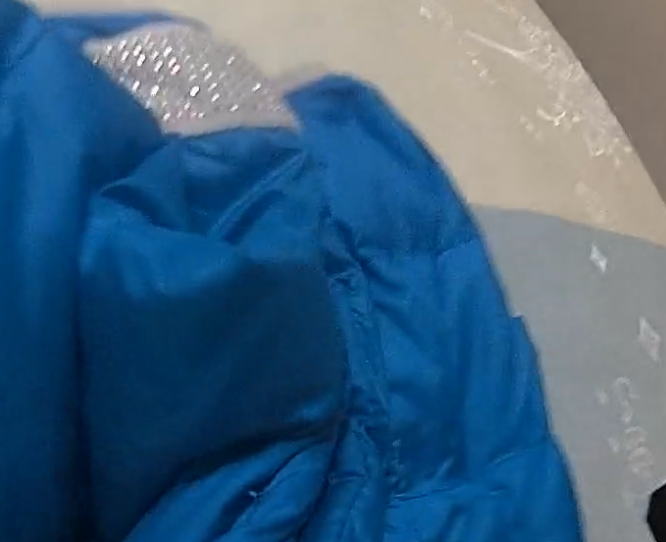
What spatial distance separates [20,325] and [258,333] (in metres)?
0.037

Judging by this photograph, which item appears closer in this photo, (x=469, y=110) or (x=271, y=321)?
(x=271, y=321)

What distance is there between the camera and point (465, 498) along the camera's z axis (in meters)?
0.143

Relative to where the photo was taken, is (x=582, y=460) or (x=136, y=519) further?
(x=582, y=460)

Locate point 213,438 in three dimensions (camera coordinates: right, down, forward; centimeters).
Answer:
(-1.9, 2.7, 9.3)

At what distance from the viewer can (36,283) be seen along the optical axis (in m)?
0.082

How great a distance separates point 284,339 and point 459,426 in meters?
0.074

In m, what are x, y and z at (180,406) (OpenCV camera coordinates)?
(-0.023, 0.021, 0.089)

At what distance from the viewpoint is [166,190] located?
0.331 feet

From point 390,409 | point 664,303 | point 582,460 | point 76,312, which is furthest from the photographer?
point 664,303

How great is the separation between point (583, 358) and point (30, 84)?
12.03 inches

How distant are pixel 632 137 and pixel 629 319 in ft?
1.038

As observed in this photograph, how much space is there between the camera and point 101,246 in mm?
88

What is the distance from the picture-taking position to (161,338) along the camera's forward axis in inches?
3.42

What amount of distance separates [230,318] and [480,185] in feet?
0.885

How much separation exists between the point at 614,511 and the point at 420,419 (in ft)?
0.664

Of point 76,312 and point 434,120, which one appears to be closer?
point 76,312

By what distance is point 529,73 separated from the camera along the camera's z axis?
481 mm

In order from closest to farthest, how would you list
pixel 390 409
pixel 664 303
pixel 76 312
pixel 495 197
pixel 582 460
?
pixel 76 312 < pixel 390 409 < pixel 582 460 < pixel 495 197 < pixel 664 303

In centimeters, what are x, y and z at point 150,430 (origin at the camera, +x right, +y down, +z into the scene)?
(-2.8, 2.4, 8.7)

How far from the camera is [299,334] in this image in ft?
0.335

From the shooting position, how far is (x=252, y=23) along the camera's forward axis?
302mm

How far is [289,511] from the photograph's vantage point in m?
0.095
